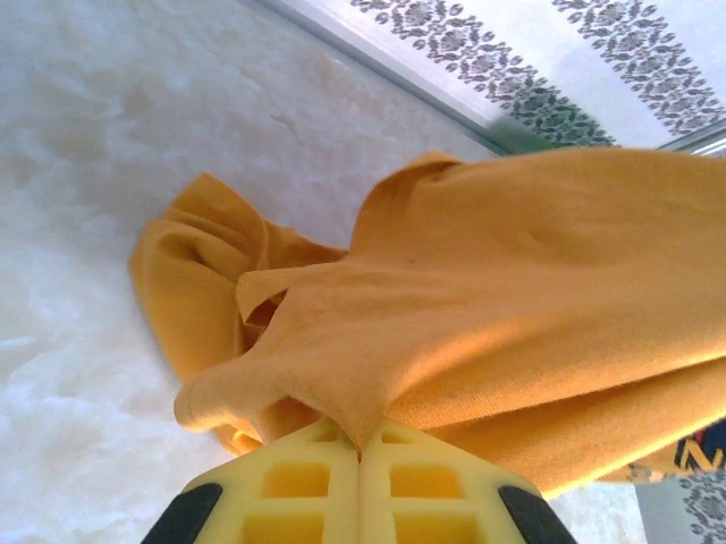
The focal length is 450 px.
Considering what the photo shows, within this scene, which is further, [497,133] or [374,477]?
[497,133]

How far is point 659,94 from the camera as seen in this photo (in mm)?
625

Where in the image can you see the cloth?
(374, 397)

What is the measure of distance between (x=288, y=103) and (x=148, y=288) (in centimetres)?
23.2

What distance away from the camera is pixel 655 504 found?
0.678 meters

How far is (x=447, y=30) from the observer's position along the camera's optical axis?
51.3 centimetres

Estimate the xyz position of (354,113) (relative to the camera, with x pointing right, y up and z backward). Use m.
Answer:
(-0.001, 0.175, -0.481)

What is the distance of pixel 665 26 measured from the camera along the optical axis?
1.710 feet

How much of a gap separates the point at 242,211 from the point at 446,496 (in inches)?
11.51

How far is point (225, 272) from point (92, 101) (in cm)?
15.0

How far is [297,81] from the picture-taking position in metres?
0.439

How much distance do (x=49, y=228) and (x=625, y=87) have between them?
696mm

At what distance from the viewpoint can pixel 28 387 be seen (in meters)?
0.239

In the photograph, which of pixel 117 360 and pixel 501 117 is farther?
pixel 501 117

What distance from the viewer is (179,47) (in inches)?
14.29

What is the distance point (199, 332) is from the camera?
0.286 meters

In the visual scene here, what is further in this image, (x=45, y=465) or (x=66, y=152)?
(x=66, y=152)

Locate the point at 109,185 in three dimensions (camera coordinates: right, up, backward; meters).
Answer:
(-0.165, 0.061, -0.296)
